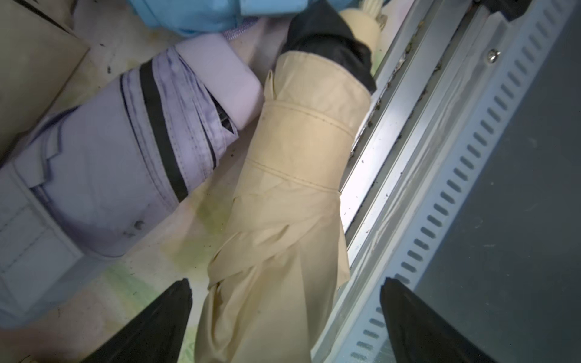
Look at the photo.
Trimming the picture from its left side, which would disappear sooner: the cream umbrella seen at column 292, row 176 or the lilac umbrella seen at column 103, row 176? the lilac umbrella
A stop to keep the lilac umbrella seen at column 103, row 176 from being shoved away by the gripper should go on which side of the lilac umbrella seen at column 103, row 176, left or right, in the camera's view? left
